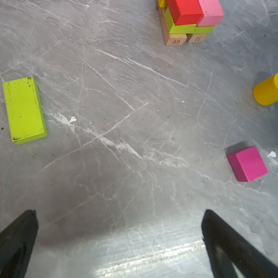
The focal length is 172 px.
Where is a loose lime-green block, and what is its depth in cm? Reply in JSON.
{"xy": [25, 109], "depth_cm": 17.2}
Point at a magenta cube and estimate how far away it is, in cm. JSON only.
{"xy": [247, 164], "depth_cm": 19.1}
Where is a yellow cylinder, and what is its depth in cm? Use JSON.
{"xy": [274, 89], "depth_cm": 20.9}
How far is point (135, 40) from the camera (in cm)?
23.2
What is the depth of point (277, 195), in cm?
20.2
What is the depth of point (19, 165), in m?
0.171
